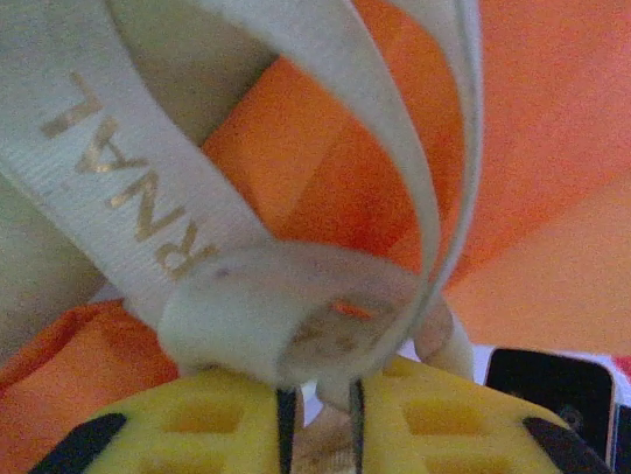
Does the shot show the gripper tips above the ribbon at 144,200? no
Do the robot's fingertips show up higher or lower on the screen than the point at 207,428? higher
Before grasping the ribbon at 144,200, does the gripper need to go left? yes
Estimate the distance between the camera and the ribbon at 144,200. 7.5 centimeters
